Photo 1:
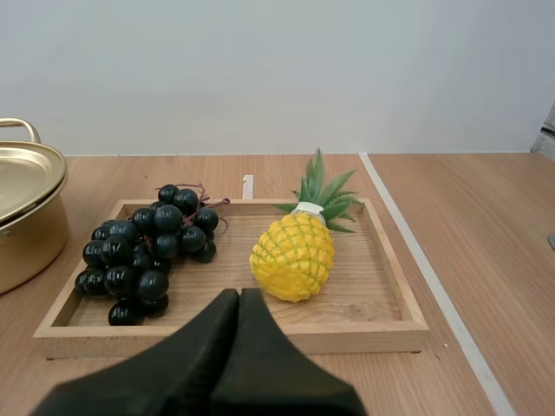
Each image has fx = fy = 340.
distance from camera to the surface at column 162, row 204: 11.6 inches
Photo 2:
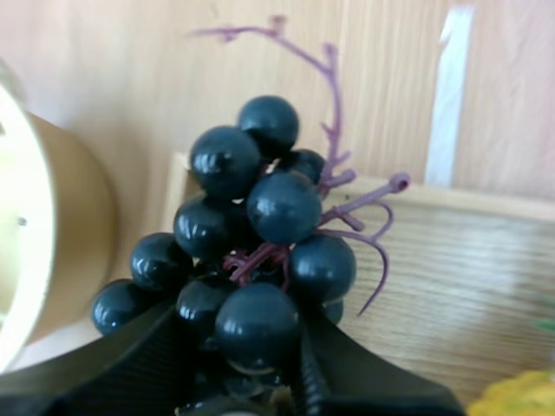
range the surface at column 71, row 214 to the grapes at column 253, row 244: 3.9 inches
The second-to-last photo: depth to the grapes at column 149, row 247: 10.5 inches
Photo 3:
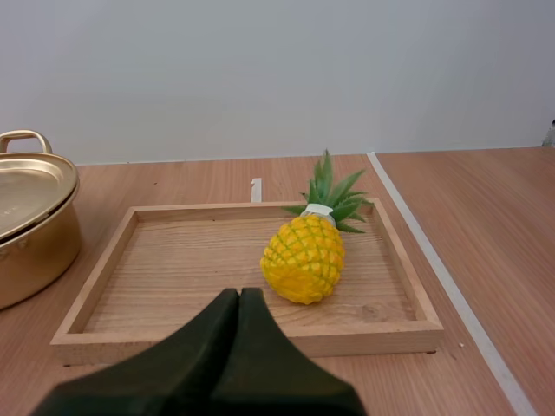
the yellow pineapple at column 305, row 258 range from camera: 9.0 inches
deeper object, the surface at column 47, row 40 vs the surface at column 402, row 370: the surface at column 47, row 40
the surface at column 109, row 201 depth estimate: 15.9 inches
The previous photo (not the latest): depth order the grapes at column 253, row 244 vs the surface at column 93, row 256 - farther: the surface at column 93, row 256
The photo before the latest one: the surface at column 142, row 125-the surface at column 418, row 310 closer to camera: the surface at column 418, row 310
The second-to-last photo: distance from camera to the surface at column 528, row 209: 5.4 inches
